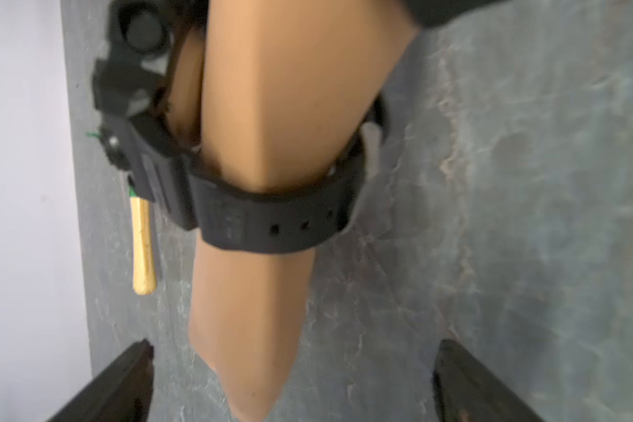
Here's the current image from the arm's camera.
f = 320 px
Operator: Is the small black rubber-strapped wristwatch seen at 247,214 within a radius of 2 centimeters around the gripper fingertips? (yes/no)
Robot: no
